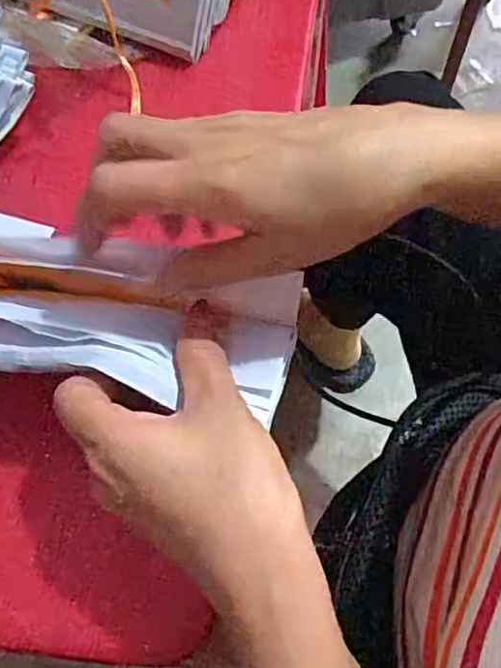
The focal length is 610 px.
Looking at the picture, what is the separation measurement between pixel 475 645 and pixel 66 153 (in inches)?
14.91

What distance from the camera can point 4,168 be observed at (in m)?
0.41

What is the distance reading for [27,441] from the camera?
0.33 meters

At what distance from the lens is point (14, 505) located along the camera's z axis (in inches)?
12.31

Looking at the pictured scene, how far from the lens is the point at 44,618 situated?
0.944 feet

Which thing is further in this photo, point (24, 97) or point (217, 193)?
point (24, 97)

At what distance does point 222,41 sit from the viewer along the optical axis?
0.55 m

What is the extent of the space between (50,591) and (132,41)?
0.38 meters

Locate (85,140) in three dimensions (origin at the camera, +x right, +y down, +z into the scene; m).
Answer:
(-0.116, -0.138, 0.426)

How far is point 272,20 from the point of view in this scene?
21.52 inches

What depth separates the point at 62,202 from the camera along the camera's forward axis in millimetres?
400

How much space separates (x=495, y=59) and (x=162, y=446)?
3.950ft

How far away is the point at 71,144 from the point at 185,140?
212 mm

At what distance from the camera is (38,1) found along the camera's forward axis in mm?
458

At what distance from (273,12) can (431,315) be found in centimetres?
31.2

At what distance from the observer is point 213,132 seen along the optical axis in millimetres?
243

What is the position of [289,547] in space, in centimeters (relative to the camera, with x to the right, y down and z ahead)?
(1.4, 7.6, 22.5)

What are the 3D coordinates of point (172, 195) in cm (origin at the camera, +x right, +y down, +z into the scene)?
(-3.0, -5.4, 23.2)

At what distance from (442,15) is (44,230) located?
1098mm
